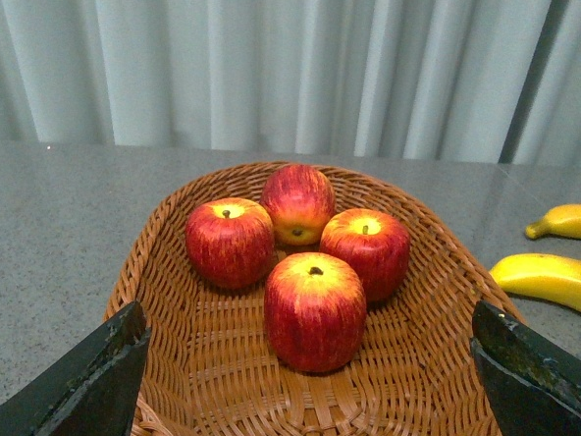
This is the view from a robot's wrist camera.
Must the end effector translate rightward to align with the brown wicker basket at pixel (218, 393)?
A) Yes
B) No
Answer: B) No
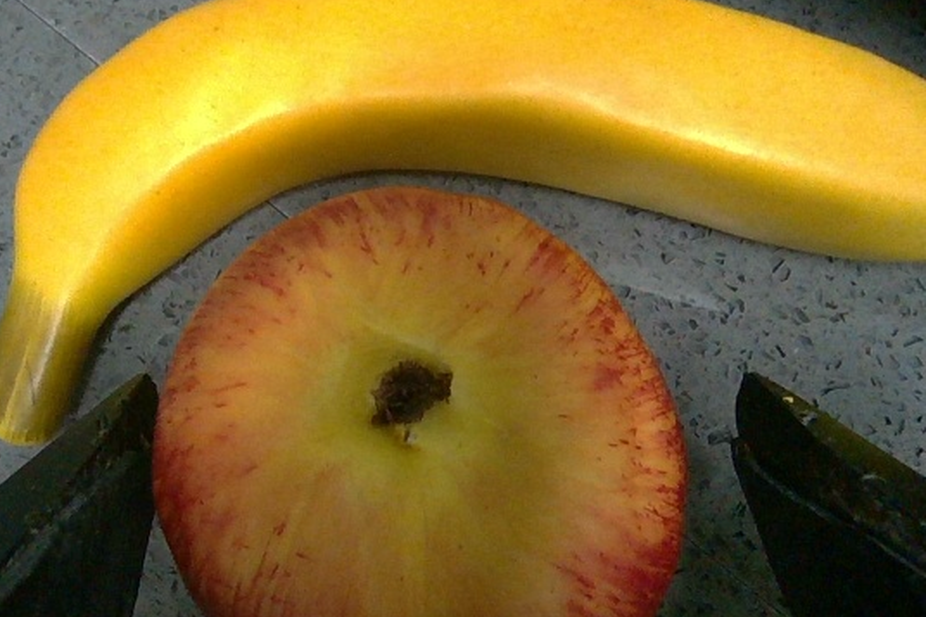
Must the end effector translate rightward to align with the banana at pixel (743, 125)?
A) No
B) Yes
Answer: B) Yes
